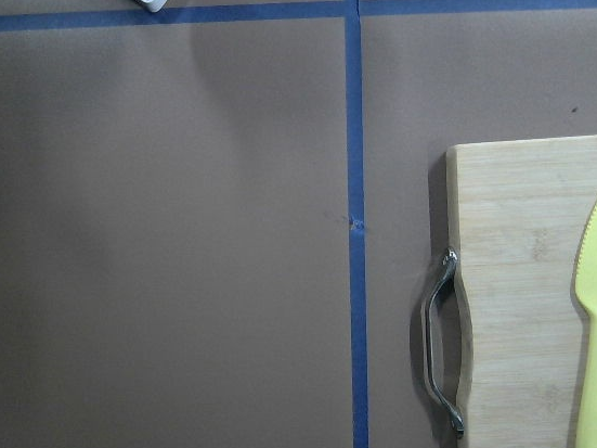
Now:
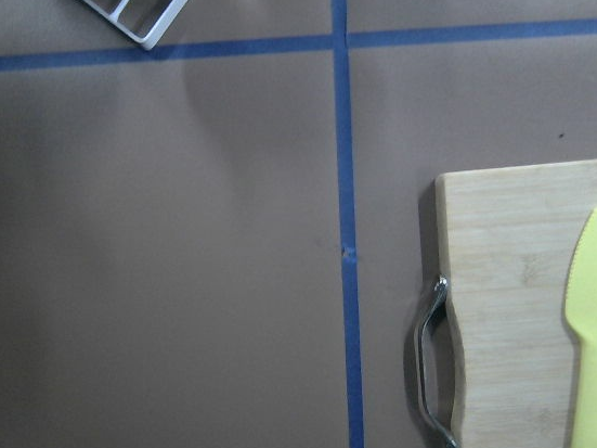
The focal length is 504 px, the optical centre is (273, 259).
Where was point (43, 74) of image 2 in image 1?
[46, 35]
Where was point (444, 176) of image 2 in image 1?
[456, 147]
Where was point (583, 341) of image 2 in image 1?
[592, 317]
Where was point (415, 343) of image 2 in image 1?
[422, 317]
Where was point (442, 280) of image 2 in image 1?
[451, 253]
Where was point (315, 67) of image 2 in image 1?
[326, 34]
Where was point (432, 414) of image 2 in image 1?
[438, 389]
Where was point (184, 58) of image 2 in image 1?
[192, 21]
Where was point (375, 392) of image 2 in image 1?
[381, 366]
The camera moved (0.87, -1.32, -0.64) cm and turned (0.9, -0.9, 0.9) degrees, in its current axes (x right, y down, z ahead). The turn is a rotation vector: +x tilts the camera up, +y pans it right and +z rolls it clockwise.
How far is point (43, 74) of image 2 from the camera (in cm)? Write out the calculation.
Same point in image 1: (46, 35)
Lens distortion: small
Corrected for the turn = (46, 35) rotated by (-0.9, 0.9, -0.9) degrees = (54, 49)
Shift in y = 49 - 74 = -25 px
Pixels from centre = 49 - 259 = -210 px
Depth = (focal length * move down - pixels from centre * move ahead) / shift = (504 * (-1.32) - (-210) * (-0.64)) / (-25) = (-665.28 - 134.4) / (-25) = -799.68 / (-25) = 32.0 cm
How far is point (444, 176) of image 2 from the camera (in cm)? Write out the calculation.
Same point in image 1: (456, 147)
Lens distortion: small
Corrected for the turn = (456, 147) rotated by (-0.9, 0.9, -0.9) degrees = (463, 152)
Shift in y = 152 - 176 = -24 px
Pixels from centre = 152 - 259 = -107 px
Depth = (focal length * move down - pixels from centre * move ahead) / shift = (504 * (-1.32) - (-107) * (-0.64)) / (-24) = (-665.28 - 68.48) / (-24) = -733.76 / (-24) = 30.6 cm
